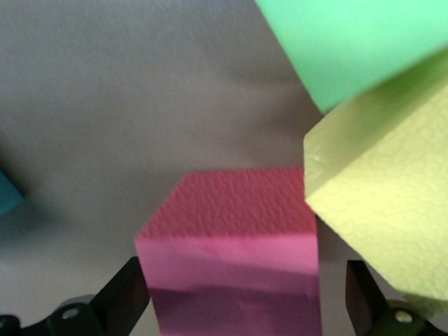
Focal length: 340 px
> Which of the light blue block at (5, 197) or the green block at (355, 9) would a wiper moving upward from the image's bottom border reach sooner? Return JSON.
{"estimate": "the light blue block"}
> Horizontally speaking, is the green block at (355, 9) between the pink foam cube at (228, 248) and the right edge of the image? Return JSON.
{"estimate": "yes"}
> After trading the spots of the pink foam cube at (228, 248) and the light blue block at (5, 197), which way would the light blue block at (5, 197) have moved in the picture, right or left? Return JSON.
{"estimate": "right"}
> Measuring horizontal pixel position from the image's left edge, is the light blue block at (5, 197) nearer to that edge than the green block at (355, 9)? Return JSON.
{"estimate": "yes"}
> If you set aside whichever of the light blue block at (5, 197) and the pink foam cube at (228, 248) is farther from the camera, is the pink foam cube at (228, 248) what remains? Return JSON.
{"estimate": "yes"}
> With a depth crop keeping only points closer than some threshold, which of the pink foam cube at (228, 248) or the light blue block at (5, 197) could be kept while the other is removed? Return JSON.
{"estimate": "the pink foam cube"}
